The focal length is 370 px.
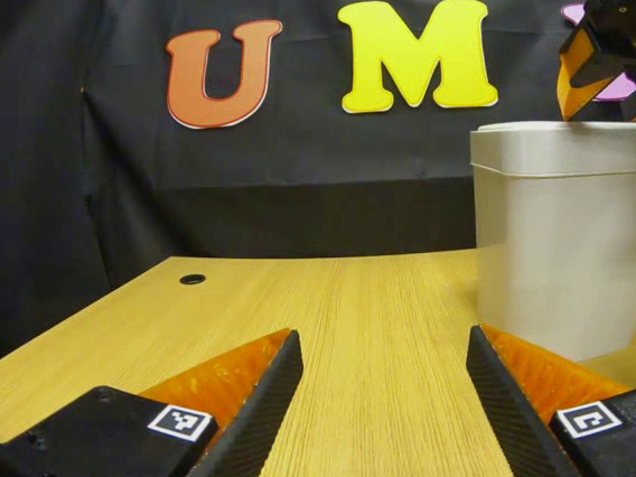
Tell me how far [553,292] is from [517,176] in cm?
11.9

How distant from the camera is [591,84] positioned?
15.5 cm

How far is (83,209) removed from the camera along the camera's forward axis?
2.575ft

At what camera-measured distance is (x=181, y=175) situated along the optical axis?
29.89 inches

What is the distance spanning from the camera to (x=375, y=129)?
2.198 ft

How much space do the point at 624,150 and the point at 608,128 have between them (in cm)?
2.6

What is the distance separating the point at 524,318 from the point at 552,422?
9.40 inches

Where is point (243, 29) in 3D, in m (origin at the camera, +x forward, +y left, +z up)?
(0.672, 0.195, 0.519)

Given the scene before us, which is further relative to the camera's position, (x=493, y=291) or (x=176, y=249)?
(x=176, y=249)

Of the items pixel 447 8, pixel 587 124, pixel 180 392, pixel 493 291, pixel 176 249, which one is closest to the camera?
pixel 180 392

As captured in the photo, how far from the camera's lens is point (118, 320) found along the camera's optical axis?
457 mm

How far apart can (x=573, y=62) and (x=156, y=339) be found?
524 millimetres

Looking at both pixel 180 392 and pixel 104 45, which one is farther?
pixel 104 45

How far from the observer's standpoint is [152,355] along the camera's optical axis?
379 mm

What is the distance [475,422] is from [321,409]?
132mm

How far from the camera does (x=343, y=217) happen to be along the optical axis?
70.5cm

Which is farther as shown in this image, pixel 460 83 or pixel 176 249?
pixel 176 249

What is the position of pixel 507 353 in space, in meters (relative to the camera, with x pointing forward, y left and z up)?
(0.119, -0.070, -0.054)

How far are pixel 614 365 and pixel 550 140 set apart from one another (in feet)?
0.881

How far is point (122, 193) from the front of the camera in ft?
2.612

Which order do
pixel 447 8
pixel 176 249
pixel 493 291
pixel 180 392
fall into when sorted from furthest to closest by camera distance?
pixel 176 249 → pixel 447 8 → pixel 493 291 → pixel 180 392

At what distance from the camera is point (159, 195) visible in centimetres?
77.6

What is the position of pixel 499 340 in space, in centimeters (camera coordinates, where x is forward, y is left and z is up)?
(13.0, -7.2, -5.1)
